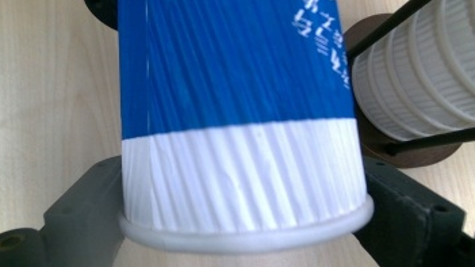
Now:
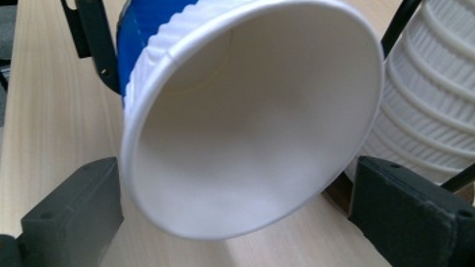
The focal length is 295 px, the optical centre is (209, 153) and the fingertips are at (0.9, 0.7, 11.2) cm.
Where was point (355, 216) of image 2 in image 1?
[374, 190]
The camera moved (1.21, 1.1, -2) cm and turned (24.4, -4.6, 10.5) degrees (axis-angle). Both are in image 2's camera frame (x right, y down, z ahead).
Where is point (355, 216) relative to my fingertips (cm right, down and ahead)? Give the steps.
In image 1: (374, 190)
Lens distortion: small
Without the rotation = (374, 190) rotated by (-24.4, 4.6, -10.5) degrees = (451, 297)
Disparity in x = 451 - 355 = 96 px
Pixels from centre = 451 - 209 = 242 px
Depth = (focal length × move right - pixels from centre × move ahead) / disparity = (295 × 1.21 - 242 × (-2)) / 96 = (356.95 - (-484)) / 96 = 840.95 / 96 = 8.8 cm
Right of the camera = (x - centre x) × depth / focal length = (355 - 209) × 8.8 / 295 = 4.4 cm
Down from the camera = (y - centre y) × depth / focal length = (216 - 153) × 8.8 / 295 = 1.9 cm
From the fingertips = (right, down, depth) - fingertips = (4.4, 1.9, 8.8) - (0.9, 0.7, 11.2) = (3.5, 1.2, -2.4) cm
Would the fingertips close on that exact spot? maybe
